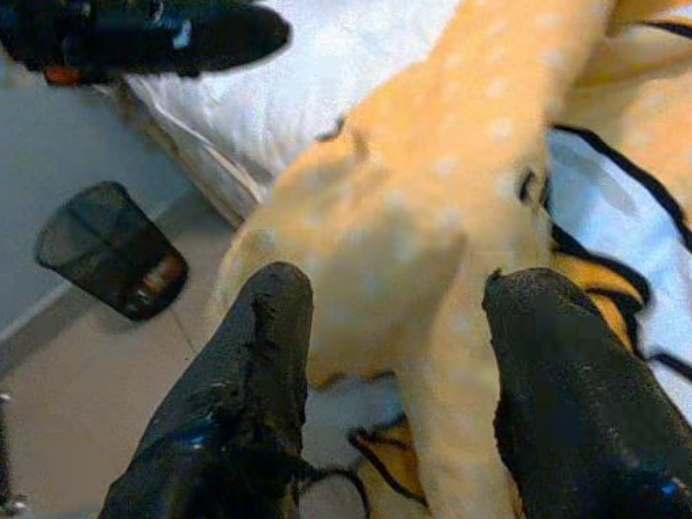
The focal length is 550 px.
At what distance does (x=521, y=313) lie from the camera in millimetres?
86

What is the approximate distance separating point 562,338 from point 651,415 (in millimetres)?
16

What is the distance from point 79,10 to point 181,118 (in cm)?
57.8

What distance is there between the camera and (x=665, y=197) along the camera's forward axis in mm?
215

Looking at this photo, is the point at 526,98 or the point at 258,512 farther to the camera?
the point at 526,98

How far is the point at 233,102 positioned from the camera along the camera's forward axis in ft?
1.94

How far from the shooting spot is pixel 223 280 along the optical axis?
0.31 m

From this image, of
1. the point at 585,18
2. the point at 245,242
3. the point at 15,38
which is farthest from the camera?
the point at 245,242

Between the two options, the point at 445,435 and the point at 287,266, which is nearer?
the point at 287,266

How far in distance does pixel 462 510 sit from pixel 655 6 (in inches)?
10.91

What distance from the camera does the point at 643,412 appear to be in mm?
61

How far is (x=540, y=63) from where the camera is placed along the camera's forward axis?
0.24 metres

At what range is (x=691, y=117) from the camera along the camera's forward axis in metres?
0.23

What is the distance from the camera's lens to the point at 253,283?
96mm

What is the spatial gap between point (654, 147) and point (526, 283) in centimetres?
18.1

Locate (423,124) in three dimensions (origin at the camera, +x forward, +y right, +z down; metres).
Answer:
(0.269, 0.039, -0.067)

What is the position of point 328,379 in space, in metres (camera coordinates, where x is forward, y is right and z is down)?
(0.333, -0.010, 0.073)
